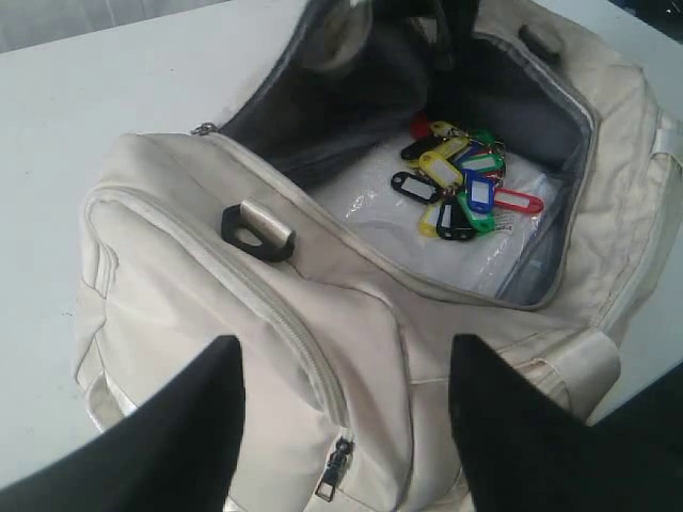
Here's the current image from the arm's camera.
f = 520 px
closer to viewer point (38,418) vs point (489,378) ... Point (489,378).
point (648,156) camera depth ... 14.9 inches.
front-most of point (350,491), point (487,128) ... Point (350,491).
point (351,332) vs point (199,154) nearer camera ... Point (351,332).
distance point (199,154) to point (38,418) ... 9.4 inches.
